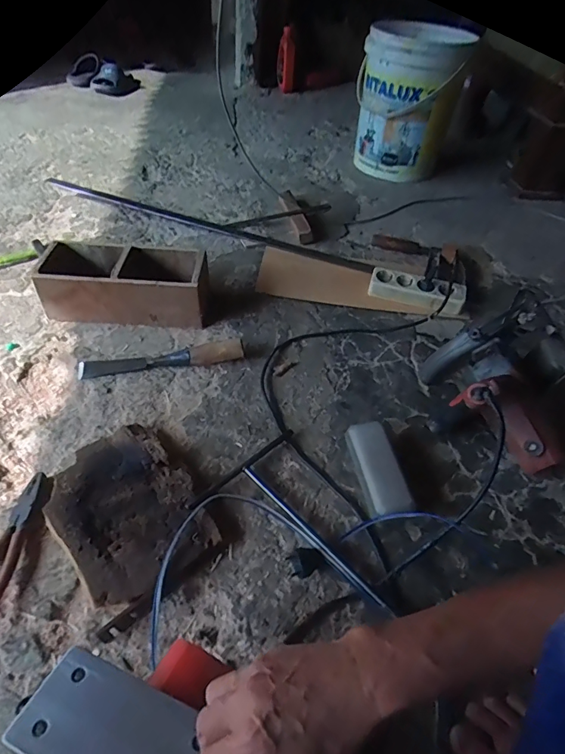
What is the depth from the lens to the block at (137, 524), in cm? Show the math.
Edge pixels: (88, 444), (171, 582)
True span parallel to the image plane ≈ 21.2 cm
Apparent span = sqrt((171 - 88)^2 + (582 - 444)^2) = 161 px
Focal length ≈ 450 px
Depth = focal length * true span / apparent span = 450 * 21.2 / 161 = 59.3 cm
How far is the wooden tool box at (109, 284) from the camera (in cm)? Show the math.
Edge pixels: (32, 279), (208, 291)
True span parallel to the image plane ≈ 34.2 cm
Apparent span = sqrt((208 - 32)^2 + (291 - 279)^2) = 176 px
Depth = focal length * true span / apparent span = 450 * 34.2 / 176 = 87.4 cm
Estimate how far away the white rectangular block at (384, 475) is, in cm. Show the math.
Edge pixels: (362, 423), (394, 513)
True span parallel to the image plane ≈ 13.7 cm
Apparent span = sqrt((394 - 362)^2 + (513 - 423)^2) = 96 px
Depth = focal length * true span / apparent span = 450 * 13.7 / 96 = 64.2 cm
